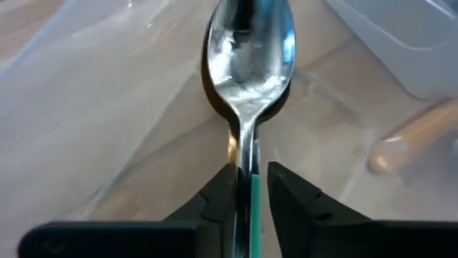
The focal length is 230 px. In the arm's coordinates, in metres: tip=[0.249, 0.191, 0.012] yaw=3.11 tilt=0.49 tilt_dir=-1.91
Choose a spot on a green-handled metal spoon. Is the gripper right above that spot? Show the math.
Green-handled metal spoon: pixel (250, 43)
Where the gripper would land: (252, 171)
Offset right in the image ≈ -0.003 m
Offset up in the image ≈ 0.059 m
Image right, in the arm's axes = (cos(yaw), sin(yaw)) = (cos(3.11), sin(3.11)) = (-1.000, 0.032)
Image up, in the arm's axes = (-sin(yaw), cos(yaw)) = (-0.032, -1.000)
Move = offset right * image right + offset up * image up = -0.003 * (-1.000, 0.032) + 0.059 * (-0.032, -1.000) = (0.001, -0.059) m
New position = tip + move = (0.249, 0.191) + (0.001, -0.059) = (0.250, 0.132) m
Length of the move = sqrt(0.001^2 + (-0.059)^2) = 0.059 m
Lined up (within 0.02 m)? 0.059 >= 0.02, so no
